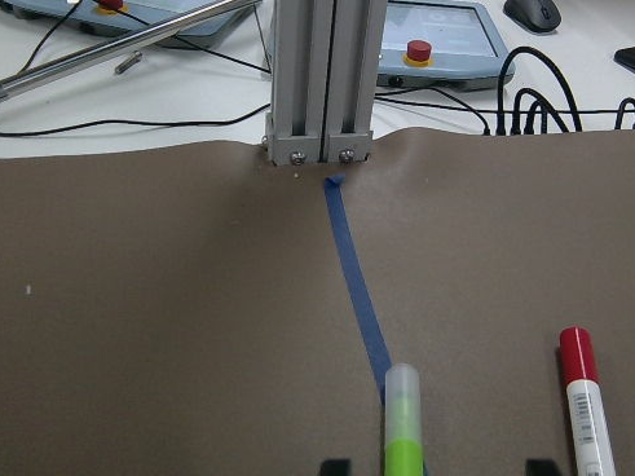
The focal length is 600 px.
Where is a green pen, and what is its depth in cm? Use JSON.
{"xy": [402, 397], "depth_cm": 26.3}
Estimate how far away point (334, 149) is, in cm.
39.2
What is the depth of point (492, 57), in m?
0.745
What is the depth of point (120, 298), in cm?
29.6
